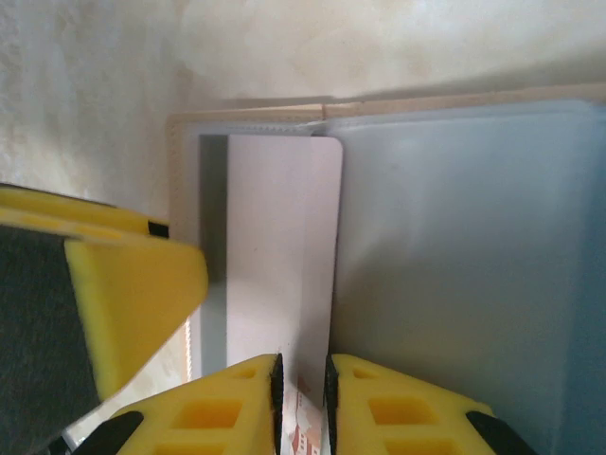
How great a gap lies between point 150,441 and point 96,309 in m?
0.031

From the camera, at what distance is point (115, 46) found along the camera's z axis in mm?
154

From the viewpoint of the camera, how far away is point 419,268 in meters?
0.081

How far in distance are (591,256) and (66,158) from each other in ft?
0.751

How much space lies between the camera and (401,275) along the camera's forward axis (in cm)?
8.4

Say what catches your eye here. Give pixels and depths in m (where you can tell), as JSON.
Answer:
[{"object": "clear sleeve", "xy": [454, 265]}, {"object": "white card", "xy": [284, 237], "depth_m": 0.099}]

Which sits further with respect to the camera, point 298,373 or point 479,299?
point 298,373

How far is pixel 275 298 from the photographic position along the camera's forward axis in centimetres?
10.3

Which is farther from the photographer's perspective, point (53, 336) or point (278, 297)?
point (278, 297)

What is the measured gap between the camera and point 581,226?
0.205ft

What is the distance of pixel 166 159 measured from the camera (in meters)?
0.141

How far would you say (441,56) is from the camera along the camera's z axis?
2.98 inches

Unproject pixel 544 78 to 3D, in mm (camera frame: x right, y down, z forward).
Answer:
(43, -27, 66)

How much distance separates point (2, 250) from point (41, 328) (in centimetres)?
1.6

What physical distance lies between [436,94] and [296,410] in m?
0.088

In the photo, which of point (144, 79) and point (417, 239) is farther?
point (144, 79)

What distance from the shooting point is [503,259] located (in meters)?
0.071

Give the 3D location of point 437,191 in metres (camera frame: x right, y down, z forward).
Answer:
(0.028, -0.008, 0.078)
